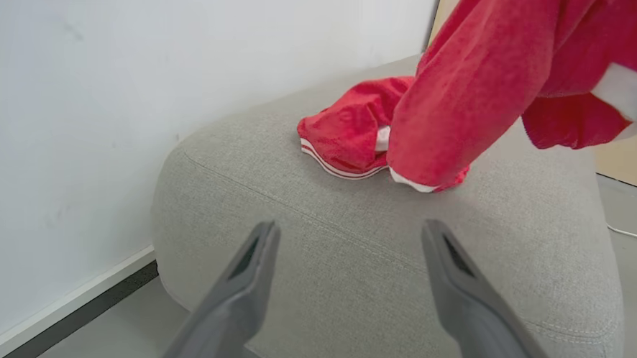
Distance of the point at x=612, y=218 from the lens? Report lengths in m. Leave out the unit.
1.076

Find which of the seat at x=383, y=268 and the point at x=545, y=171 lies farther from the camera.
point at x=545, y=171

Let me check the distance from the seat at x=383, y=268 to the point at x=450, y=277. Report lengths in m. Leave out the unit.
0.245

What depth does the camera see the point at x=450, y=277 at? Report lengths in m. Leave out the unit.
0.080

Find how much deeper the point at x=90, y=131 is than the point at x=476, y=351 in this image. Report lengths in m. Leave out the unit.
0.410

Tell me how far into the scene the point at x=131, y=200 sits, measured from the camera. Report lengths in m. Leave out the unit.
0.567

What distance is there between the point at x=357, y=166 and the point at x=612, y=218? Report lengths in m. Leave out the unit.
1.193

